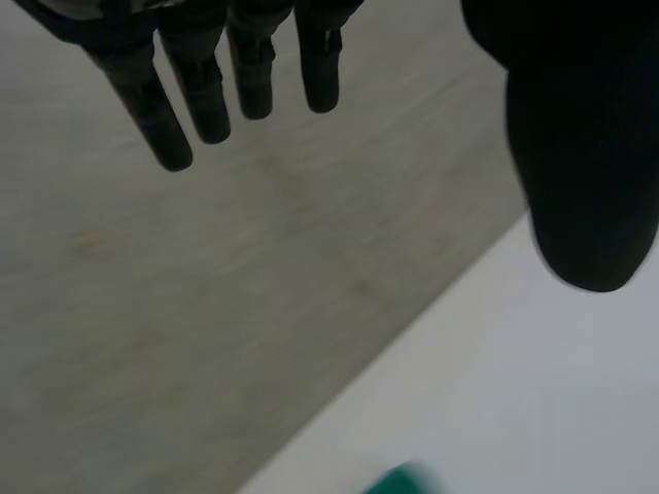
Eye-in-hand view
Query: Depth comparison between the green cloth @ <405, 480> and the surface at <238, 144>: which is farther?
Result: surface at <238, 144>
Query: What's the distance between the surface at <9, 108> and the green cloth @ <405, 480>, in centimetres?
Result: 64.1
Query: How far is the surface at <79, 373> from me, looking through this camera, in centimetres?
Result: 52.3
